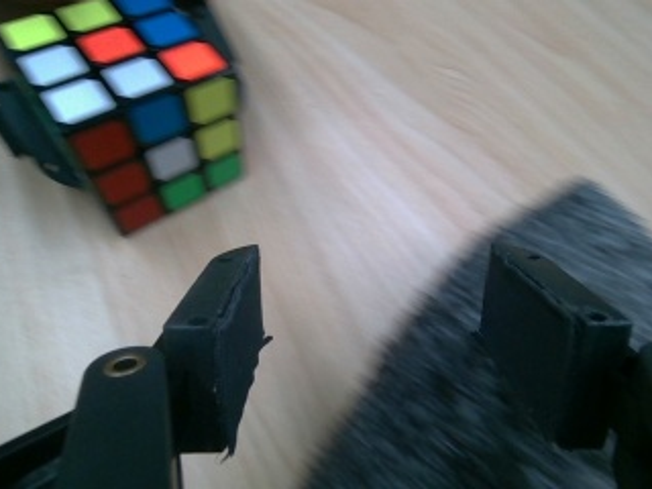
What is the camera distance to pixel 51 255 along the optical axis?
166 millimetres

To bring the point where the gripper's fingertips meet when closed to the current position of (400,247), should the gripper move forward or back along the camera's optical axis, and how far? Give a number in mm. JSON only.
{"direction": "forward", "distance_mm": 69}

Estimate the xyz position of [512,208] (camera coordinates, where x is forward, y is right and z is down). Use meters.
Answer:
(0.196, 0.083, -0.016)

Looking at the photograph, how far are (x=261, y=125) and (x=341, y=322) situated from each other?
0.10 metres

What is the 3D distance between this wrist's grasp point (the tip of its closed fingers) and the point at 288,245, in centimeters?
7.0

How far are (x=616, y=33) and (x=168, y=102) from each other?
0.28 m

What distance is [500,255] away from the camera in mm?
92

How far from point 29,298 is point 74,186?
43 millimetres

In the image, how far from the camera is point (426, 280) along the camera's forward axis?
0.17 metres

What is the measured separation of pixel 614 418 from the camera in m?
0.07

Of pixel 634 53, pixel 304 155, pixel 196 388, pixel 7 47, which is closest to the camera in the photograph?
pixel 196 388

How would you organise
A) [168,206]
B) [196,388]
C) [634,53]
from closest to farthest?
[196,388] → [168,206] → [634,53]

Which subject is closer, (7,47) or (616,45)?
(7,47)

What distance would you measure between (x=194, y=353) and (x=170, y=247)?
0.372 ft

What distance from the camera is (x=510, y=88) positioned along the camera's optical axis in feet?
0.78

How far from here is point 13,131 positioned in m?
0.15

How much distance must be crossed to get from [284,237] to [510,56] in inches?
7.09

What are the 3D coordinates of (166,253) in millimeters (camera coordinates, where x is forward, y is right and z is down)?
(171, -61, 4)

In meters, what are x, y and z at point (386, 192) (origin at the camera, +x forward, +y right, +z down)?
(0.195, 0.027, -0.023)

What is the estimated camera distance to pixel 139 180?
15.7 cm

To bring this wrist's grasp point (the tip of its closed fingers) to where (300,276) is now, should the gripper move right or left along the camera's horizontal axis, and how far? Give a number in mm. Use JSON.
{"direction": "left", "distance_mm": 21}

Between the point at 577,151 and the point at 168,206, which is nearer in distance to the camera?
the point at 168,206

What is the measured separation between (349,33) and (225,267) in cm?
20.8

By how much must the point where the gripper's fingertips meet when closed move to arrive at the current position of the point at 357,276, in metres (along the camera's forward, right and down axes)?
(0.061, 0.001, 0.006)

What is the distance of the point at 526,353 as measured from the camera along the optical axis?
0.267 ft

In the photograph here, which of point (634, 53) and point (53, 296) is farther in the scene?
point (634, 53)

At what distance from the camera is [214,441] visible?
0.07 m
